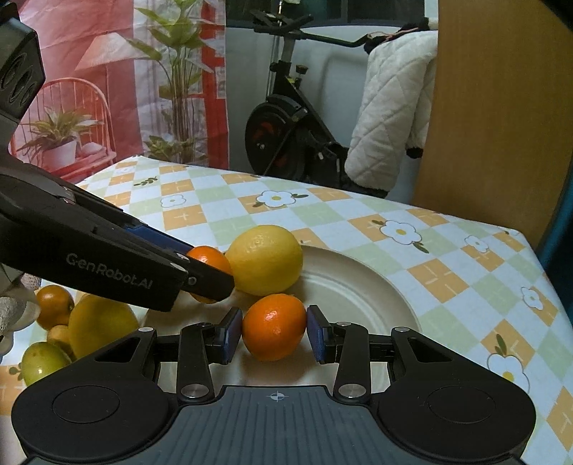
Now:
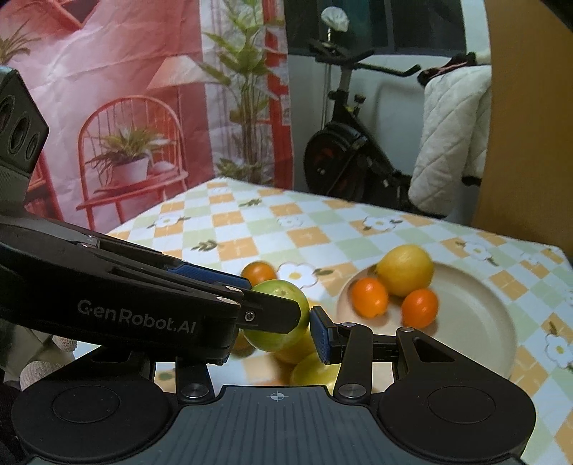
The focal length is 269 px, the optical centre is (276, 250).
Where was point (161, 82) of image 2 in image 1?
[90, 62]
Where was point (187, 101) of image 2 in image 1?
[115, 79]
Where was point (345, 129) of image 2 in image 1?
[285, 101]
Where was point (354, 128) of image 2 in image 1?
[295, 100]
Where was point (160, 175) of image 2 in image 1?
[88, 157]
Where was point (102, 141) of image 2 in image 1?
[33, 127]
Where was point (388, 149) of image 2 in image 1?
[334, 123]
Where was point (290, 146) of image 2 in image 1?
[225, 120]
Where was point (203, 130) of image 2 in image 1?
[132, 108]
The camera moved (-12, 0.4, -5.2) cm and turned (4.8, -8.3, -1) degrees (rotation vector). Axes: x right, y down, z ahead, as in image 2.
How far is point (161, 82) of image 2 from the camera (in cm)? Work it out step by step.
Same point in image 1: (90, 62)
Lens distortion: too large to triangulate
Estimated depth ~ 75.7 cm
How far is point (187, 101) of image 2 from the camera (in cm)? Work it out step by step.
Same point in image 1: (115, 79)
Lens distortion: too large to triangulate
Estimated depth ~ 84.6 cm
